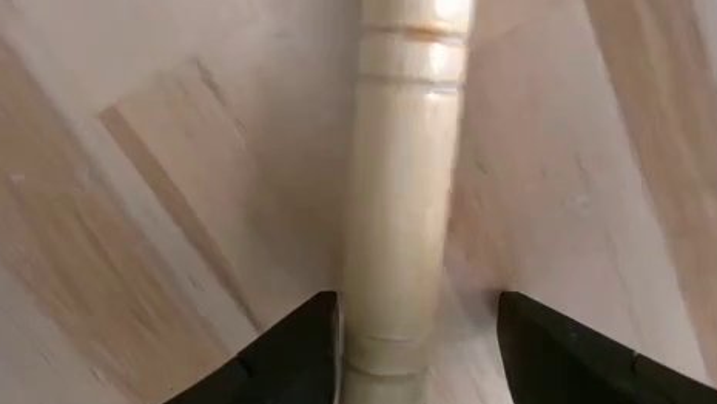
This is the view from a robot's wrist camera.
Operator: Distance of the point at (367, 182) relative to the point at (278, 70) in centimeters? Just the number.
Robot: 3
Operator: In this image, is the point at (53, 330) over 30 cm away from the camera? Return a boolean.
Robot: false
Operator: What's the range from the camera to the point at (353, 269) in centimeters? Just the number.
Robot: 9
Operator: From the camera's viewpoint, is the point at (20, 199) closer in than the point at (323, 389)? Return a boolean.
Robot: false
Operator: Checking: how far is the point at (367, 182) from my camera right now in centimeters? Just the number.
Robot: 9
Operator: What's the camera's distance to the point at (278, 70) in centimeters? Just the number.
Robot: 10
